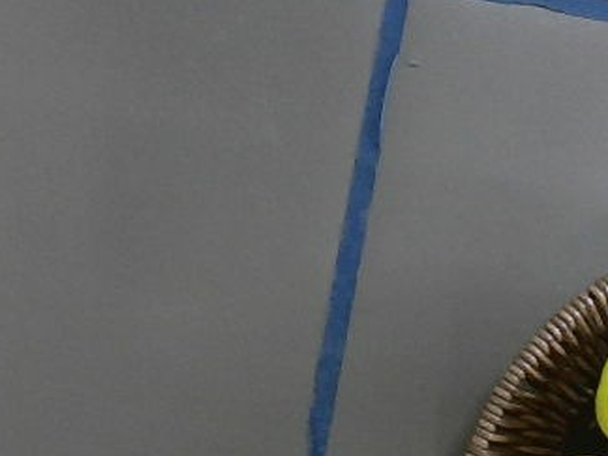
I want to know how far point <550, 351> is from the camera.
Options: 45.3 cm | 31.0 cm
31.0 cm
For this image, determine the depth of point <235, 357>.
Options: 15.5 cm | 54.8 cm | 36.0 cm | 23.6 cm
36.0 cm
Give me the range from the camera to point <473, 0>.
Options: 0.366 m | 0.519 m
0.366 m
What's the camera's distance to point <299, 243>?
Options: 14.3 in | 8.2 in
14.3 in
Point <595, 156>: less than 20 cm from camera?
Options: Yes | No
No
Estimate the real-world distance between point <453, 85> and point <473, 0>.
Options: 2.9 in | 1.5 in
1.5 in
